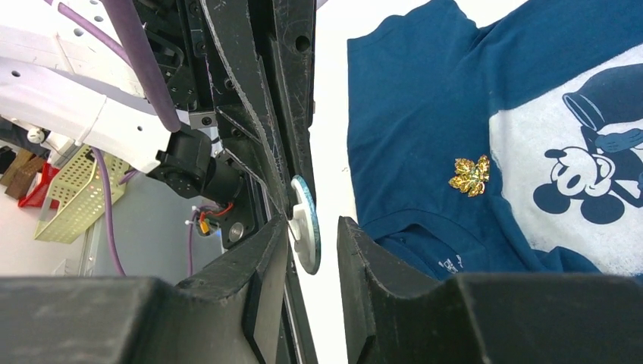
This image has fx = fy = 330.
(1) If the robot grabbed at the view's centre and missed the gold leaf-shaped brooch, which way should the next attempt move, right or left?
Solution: right
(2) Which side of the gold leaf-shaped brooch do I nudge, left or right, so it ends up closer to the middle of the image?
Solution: right
